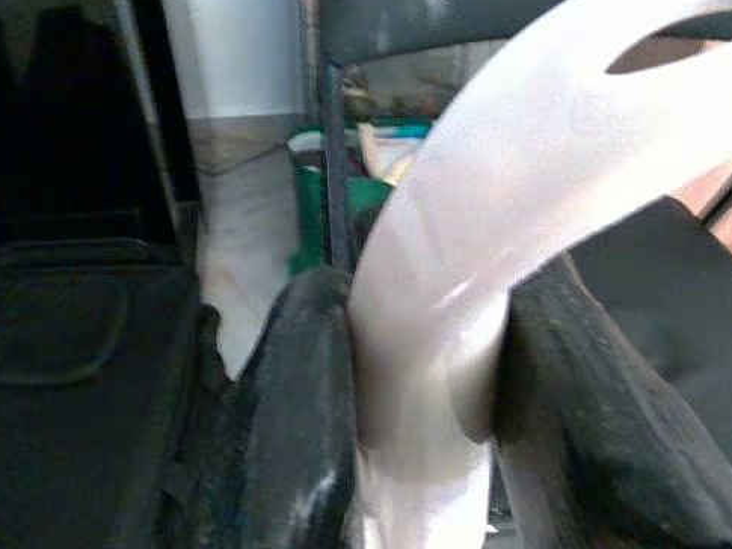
From where this photo was taken, how far away is the surface at [536, 302]? No need to be exact. Reply in plain English.
Relative to the camera, the surface at [536, 302] sits at a depth of 0.07 metres.
how far away is the surface at [180, 118] from the camera in this shot
No need to be exact. Reply in plain English.
The distance from the camera to the surface at [180, 118] comes out to 1.00 metres.
Taking depth into account, what's the distance between the surface at [94, 230] and the surface at [580, 346]? No need to be exact. Reply in plain English.
Straight-line distance, the surface at [94, 230] to the surface at [580, 346]: 0.93 metres.
is the camera less than 0.2 metres away from the surface at [384, 362]
yes
What is the distance between the camera and the surface at [94, 230]? No need to be exact. Reply in plain English.
In camera coordinates, the surface at [94, 230] has a depth of 0.89 metres.
The surface at [119, 278] vs the surface at [580, 346]: how much deeper into the scene is the first? No need to be exact. Reply in plain English.
The depth of the surface at [119, 278] exceeds that of the surface at [580, 346] by 0.76 metres.
